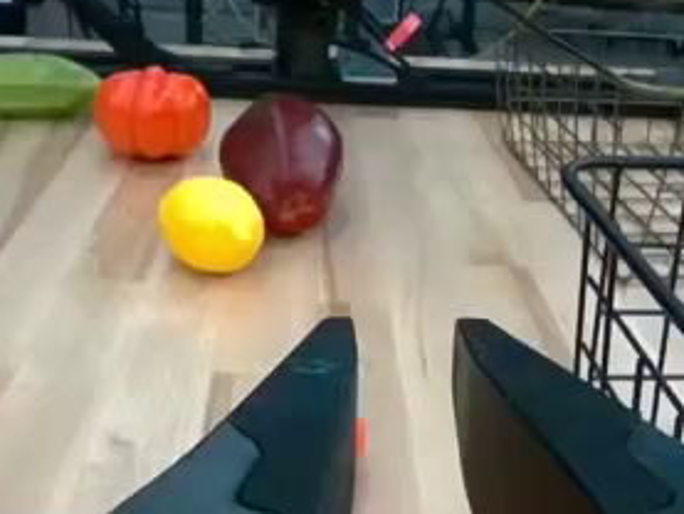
Operator: Any idea how wide the lemon is in m? A rough figure will do. Answer in a sentence.
Robot: I'd estimate 0.05 m.
Operator: What is the depth value of the lemon in m? A rough figure will do. Answer in a sentence.
Robot: It's roughly 0.43 m from the lens.
